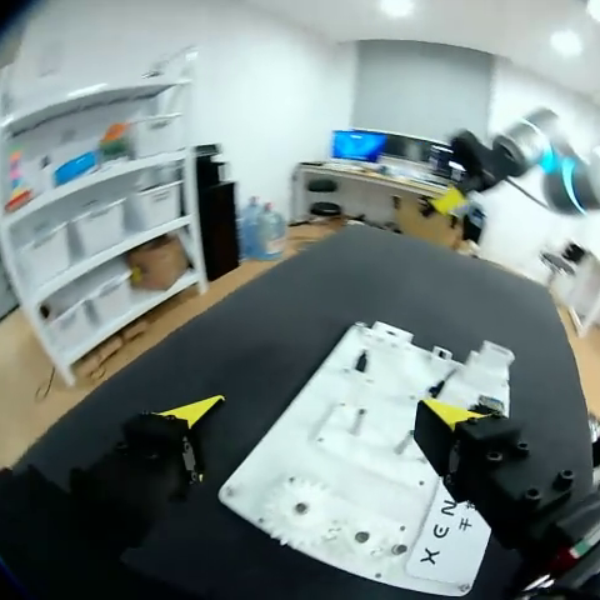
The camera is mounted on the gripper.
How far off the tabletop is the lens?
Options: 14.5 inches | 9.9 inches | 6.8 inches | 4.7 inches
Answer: 9.9 inches
